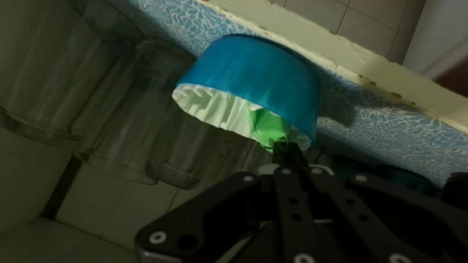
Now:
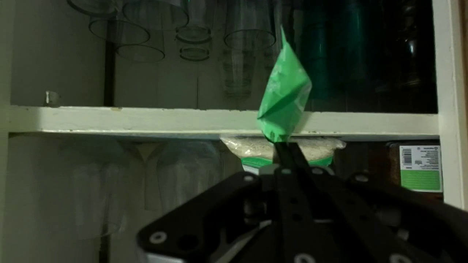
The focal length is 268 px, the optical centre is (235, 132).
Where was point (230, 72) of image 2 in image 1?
hidden
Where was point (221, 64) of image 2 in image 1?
hidden
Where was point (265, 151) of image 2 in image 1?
out of view
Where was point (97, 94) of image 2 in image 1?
[48, 178]
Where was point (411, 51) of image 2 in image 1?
out of view
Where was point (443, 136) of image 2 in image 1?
out of view
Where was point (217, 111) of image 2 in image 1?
out of view
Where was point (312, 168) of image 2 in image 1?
on the gripper
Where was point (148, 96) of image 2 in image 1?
[112, 191]
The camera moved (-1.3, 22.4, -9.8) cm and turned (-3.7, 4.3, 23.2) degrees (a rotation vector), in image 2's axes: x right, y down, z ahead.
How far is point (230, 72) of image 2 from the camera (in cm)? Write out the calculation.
In image 1: hidden, so can't triangulate
Depth ~ 52.1 cm
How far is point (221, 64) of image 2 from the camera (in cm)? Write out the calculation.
In image 1: hidden, so can't triangulate
Depth ~ 53.2 cm
